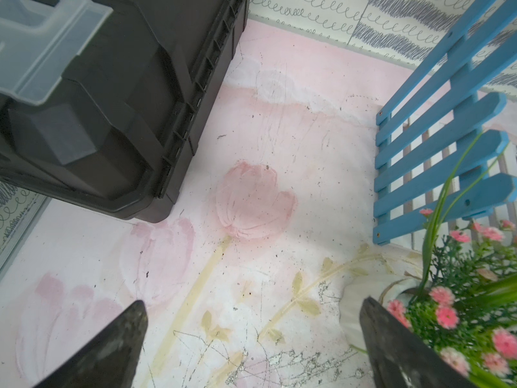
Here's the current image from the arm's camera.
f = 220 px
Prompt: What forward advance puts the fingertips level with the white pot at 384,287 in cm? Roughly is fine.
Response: 9 cm forward.

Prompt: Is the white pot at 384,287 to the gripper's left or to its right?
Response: Right!

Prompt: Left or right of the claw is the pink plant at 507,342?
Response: Right, I think.

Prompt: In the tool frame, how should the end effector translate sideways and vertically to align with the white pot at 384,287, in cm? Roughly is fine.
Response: It's 13 cm right and 9 cm down in the gripper's frame.

